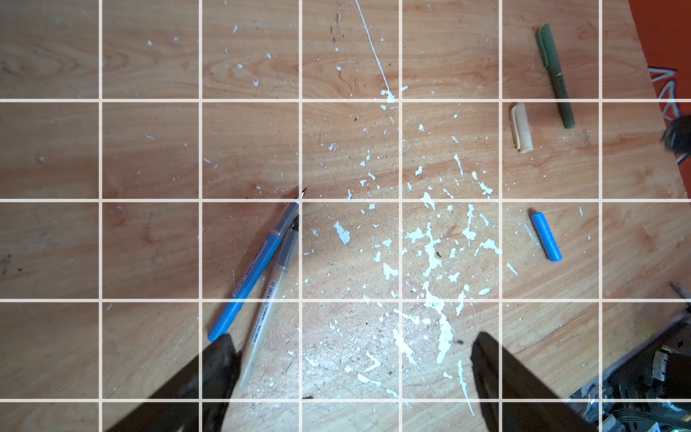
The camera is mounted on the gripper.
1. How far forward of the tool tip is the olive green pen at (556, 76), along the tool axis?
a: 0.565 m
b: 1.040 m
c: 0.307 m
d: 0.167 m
c
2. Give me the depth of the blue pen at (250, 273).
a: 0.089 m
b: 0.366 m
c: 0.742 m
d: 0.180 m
d
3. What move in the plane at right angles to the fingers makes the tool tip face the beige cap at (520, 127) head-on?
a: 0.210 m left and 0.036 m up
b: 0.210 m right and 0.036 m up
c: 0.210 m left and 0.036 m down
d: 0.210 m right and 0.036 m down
b
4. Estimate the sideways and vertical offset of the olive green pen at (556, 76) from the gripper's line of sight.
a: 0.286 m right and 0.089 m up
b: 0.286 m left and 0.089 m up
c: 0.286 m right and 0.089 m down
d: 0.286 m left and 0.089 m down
a
